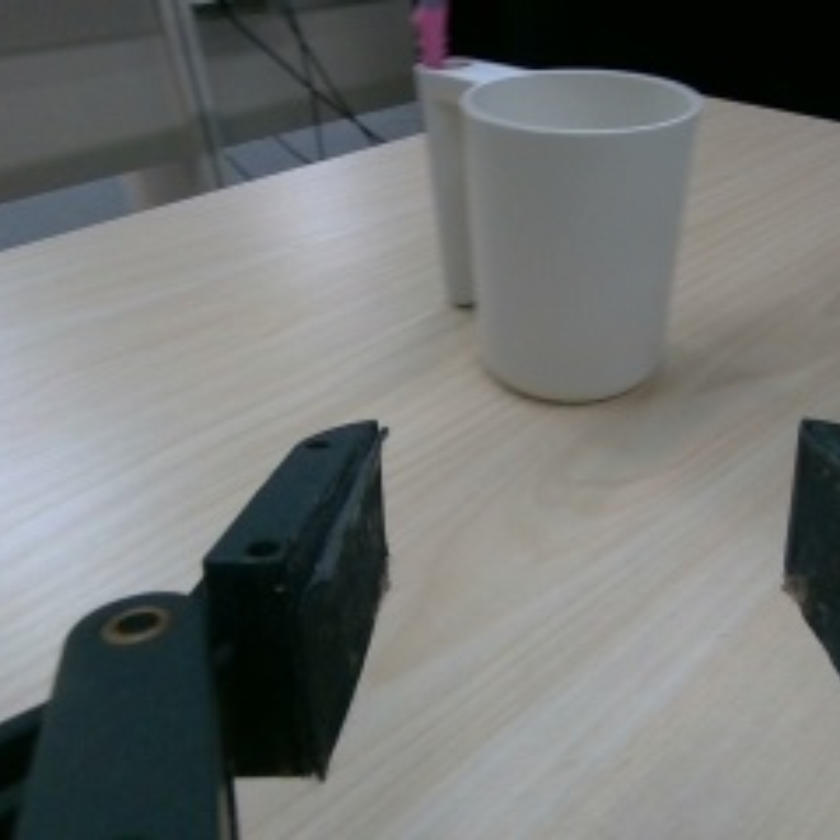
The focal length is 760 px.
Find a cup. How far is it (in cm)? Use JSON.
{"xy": [561, 145], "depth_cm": 21.6}
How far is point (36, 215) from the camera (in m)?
1.930
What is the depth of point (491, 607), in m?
0.203
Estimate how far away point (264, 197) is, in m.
0.457
